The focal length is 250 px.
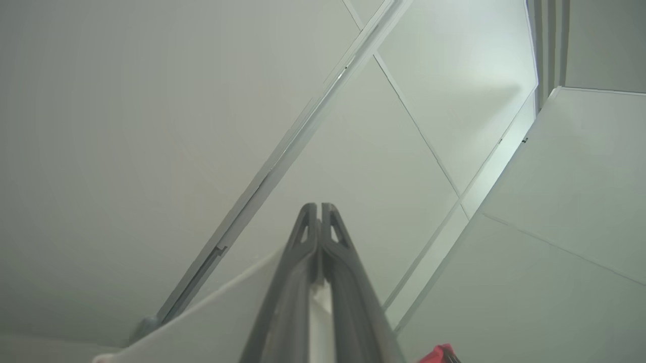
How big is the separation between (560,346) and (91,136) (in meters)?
1.357

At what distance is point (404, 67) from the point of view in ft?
2.574

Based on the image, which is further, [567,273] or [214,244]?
[567,273]

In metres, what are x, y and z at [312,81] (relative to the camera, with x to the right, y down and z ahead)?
(-0.028, -0.313, 0.690)

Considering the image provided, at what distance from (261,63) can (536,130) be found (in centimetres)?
119.7

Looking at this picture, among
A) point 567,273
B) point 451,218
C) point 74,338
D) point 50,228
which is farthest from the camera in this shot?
point 451,218

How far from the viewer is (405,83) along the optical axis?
2.651 ft

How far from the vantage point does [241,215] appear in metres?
0.714

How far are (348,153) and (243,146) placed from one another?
1.127 feet

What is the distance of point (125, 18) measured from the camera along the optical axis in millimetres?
429

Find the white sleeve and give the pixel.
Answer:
(242,302)

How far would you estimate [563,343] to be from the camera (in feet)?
2.391

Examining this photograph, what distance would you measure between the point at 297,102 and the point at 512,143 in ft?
3.460

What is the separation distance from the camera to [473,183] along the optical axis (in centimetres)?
113.9

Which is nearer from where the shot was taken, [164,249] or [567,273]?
[164,249]

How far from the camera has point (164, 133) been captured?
52.9 cm

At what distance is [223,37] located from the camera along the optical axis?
53.2 centimetres

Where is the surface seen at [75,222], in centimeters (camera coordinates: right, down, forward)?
(-50.3, 6.0, 48.5)
